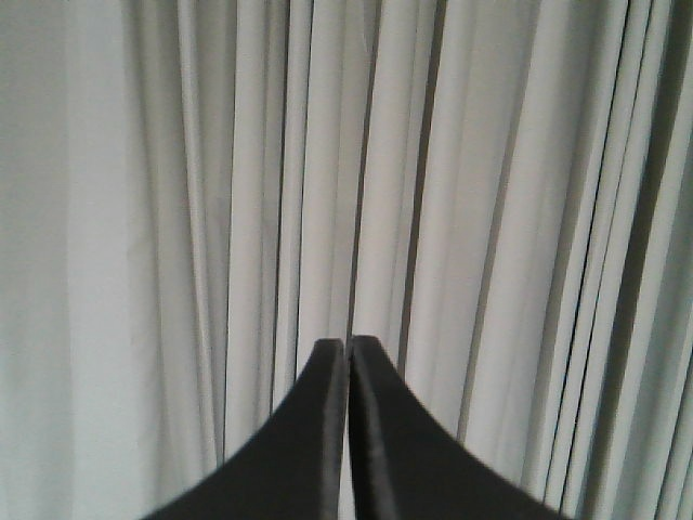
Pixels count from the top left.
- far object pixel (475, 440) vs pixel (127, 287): Pixel (475, 440).
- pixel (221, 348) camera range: 107.8 centimeters.
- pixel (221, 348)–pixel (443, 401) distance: 47.3 centimeters.
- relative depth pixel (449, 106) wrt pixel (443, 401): -20.2 centimeters.
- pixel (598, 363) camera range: 111.6 centimeters.
